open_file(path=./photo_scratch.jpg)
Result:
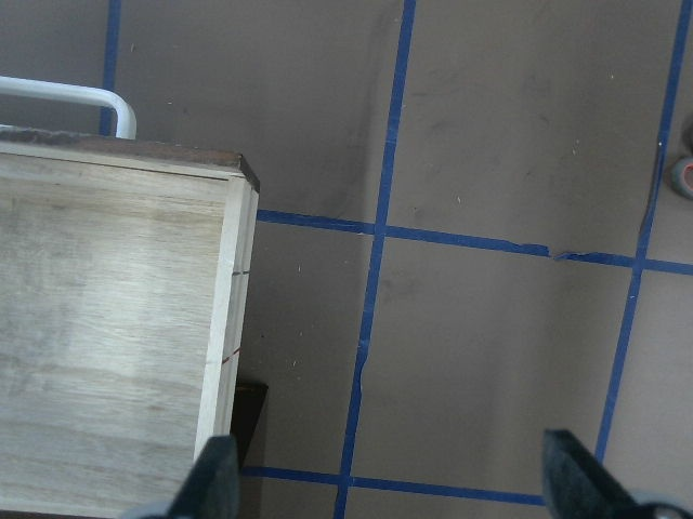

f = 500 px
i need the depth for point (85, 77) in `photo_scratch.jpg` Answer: 42 cm.
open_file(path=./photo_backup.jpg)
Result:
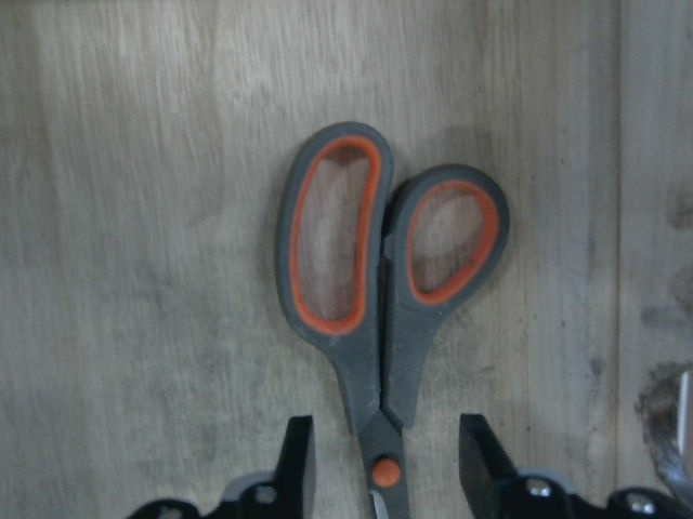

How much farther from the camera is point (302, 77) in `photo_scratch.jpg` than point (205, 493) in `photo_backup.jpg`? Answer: 25 cm.
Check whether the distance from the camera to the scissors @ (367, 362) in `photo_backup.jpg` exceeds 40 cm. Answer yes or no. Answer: No.
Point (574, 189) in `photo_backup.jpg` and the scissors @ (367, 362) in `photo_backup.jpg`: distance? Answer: 9 cm.
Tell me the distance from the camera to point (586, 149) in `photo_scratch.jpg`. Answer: 44 cm.
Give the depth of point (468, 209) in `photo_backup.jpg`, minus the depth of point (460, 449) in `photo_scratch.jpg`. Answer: -30 cm.
